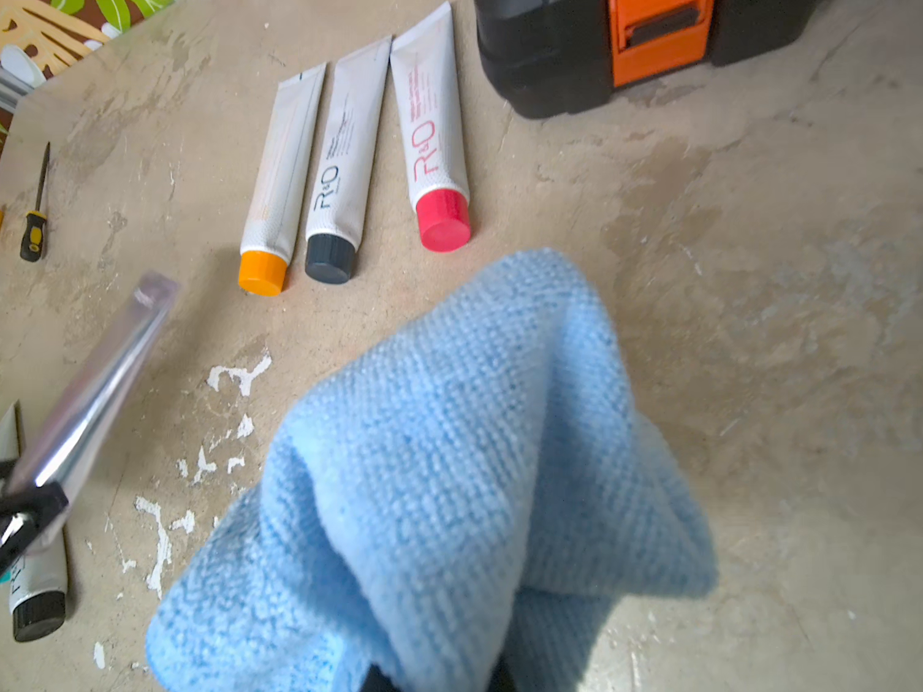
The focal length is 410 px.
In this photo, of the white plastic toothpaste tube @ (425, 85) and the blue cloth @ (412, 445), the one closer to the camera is the blue cloth.
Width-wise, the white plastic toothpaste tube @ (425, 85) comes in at 4 cm.
